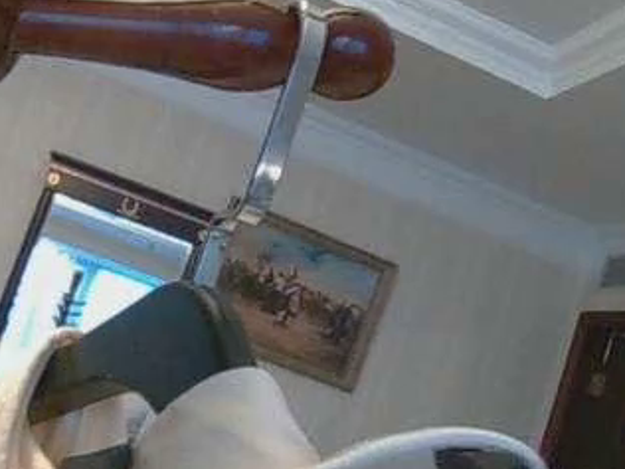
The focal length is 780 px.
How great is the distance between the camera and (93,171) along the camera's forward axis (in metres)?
3.153

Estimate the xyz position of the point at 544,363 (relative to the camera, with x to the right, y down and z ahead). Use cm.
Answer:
(109.8, 61.8, 378.0)

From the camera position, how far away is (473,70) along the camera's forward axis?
2745mm

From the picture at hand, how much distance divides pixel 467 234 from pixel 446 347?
21.13 inches

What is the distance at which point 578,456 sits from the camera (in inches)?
141.79

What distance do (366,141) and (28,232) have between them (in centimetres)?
154.4

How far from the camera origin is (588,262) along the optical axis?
389.7cm

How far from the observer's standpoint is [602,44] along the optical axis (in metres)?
2.492

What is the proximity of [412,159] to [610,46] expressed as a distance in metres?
1.313

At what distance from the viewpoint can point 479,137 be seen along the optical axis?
3.269 meters

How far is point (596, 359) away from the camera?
12.201 ft

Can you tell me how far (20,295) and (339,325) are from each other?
4.495 ft

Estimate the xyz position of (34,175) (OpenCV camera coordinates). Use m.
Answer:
(-1.148, -0.244, 3.150)

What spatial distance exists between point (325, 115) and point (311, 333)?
3.178 ft

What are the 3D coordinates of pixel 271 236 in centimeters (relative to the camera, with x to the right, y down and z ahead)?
(-18.2, 1.3, 341.4)

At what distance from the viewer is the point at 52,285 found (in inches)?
121.04

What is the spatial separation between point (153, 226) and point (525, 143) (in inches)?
60.55

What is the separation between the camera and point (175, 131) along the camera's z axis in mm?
3350
